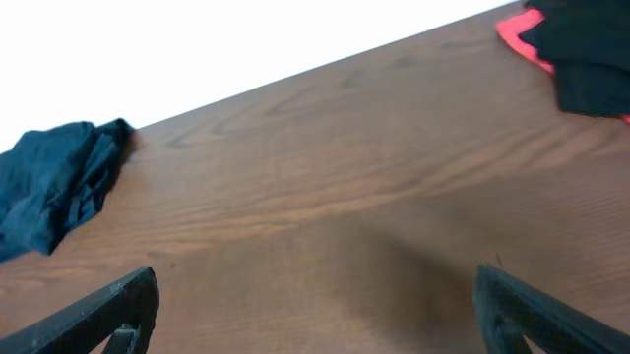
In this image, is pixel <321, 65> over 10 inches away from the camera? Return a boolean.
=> True
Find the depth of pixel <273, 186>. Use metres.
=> About 0.413 metres.
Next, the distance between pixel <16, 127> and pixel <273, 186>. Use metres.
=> About 0.638 metres.
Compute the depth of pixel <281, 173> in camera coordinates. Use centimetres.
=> About 42.5 centimetres.
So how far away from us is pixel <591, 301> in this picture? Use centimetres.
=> About 22.6 centimetres.
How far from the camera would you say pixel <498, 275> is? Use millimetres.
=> About 83 millimetres.
